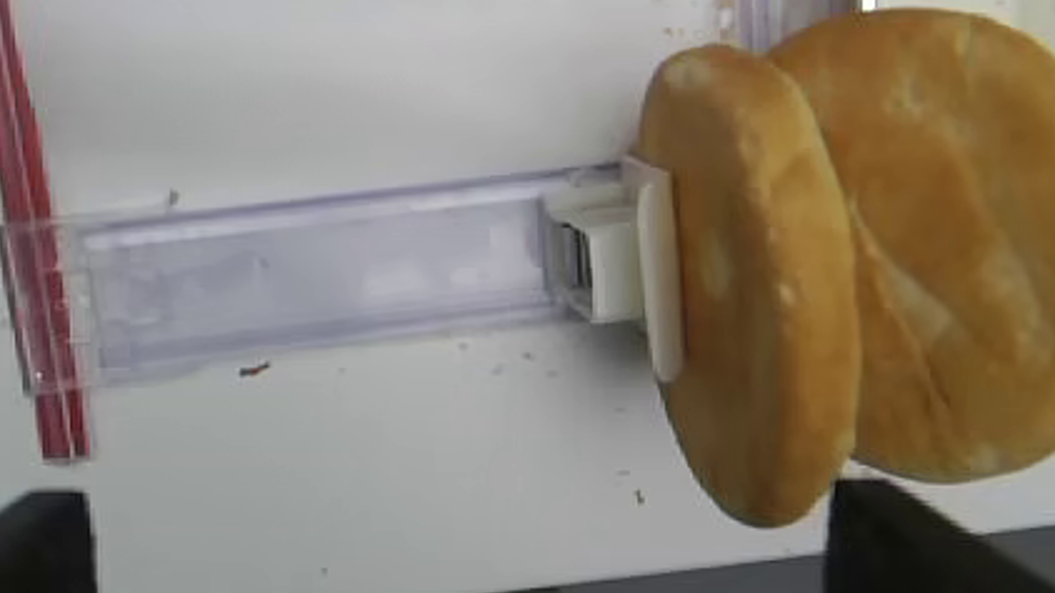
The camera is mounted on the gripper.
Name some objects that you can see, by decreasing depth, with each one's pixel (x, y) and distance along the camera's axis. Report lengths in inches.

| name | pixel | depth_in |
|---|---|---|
| white plastic clip | [611, 246] | 9.6 |
| brown bread slice | [761, 406] | 8.2 |

